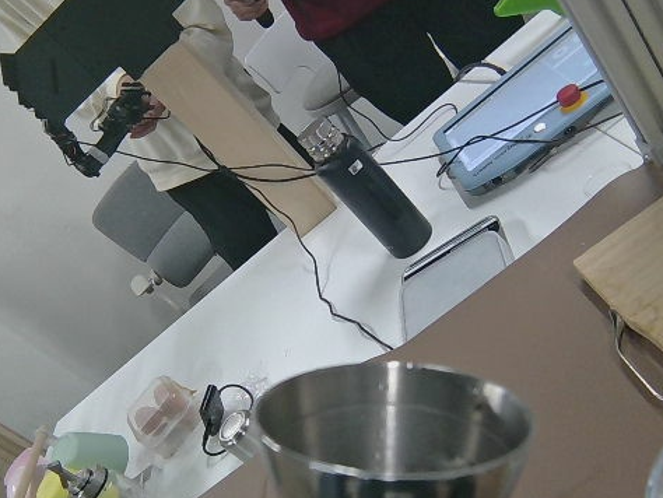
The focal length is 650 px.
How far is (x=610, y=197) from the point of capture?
556 millimetres

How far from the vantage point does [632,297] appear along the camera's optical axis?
17.79 inches

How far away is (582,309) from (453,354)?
0.378 feet

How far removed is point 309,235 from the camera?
1.195 m

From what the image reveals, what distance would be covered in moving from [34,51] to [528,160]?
0.757 metres

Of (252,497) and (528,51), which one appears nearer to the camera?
(252,497)

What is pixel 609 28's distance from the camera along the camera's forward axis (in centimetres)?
47.8

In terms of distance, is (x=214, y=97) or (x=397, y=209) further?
(x=214, y=97)

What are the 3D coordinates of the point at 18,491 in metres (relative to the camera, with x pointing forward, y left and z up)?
(0.824, 0.405, -0.314)

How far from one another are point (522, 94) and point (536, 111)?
67 millimetres

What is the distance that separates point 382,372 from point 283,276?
91.0 centimetres

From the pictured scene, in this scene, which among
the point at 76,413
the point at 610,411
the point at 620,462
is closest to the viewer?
the point at 620,462

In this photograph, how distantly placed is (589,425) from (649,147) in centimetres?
24.0

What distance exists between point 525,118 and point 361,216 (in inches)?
10.21

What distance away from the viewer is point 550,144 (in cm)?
84.4

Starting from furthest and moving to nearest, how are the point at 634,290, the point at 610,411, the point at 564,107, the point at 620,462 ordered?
the point at 564,107, the point at 634,290, the point at 610,411, the point at 620,462

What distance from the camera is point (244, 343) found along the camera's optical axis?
1082 millimetres

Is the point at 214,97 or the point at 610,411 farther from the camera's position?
the point at 214,97

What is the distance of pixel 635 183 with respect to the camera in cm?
54.8

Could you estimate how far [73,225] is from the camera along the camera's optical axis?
2.477m

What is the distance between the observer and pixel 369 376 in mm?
249

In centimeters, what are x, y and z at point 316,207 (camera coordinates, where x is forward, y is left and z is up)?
(118.8, 2.7, 7.5)

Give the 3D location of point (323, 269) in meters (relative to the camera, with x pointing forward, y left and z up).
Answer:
(1.071, 0.013, -0.034)
